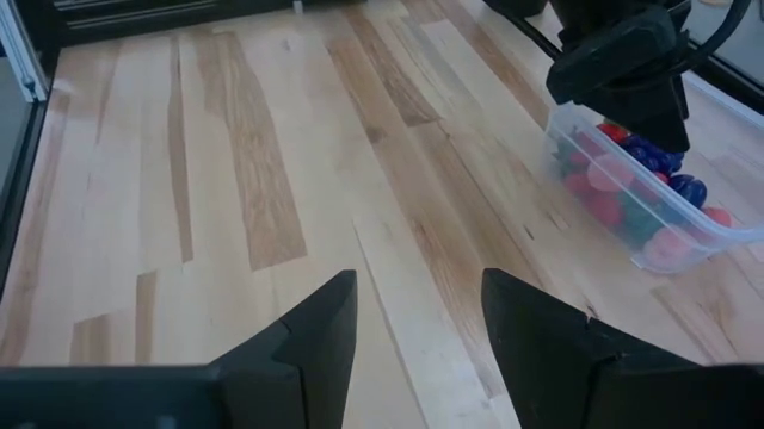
1. Which way is the red strawberry seen at 603,204 from the fingertips, left or right, and how far?
(A) left: 16.8 cm (B) right: 16.8 cm
(B)
2. How far in front of the end effector tip, along its axis, is the red strawberry seen at 603,204?
(A) 20.2 cm (B) 39.7 cm
(A)
